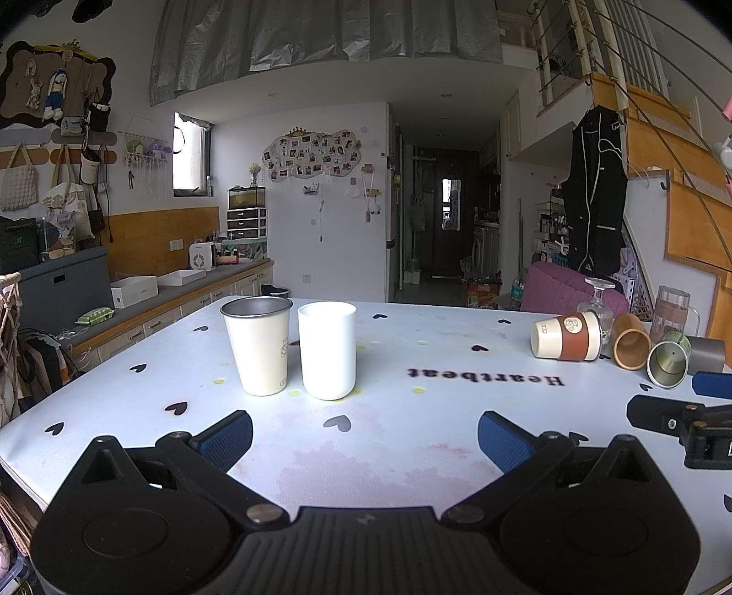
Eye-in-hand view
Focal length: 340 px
Query: Which is nearer to the camera, would you say: the cream metal cup at [259, 343] or the brown sleeve at [567, 336]?
Result: cream metal cup
Query: Find the depth of the white cup at [327, 348]. [centimeters] Just the number.
Result: 34
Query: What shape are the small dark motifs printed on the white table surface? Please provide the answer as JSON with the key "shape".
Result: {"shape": "heart"}
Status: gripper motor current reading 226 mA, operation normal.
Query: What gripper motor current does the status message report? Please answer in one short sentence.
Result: The reported gripper motor current is 226 mA.
Query: Point [479, 70] is less than 300 cm from camera, true? Write 1 for yes and 0 for no.
Result: 1
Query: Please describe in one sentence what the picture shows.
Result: A black gripper with blue pads faces a white table bearing several cups and glass vessels, with a cluttered interior and a staircase in the background.
Query: Need the camera-distance difference: the orange cup at [631, 341] minus point [185, 582]. [centimeters] Just the number.
Result: 41
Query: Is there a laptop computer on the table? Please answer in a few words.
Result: No, there is not.
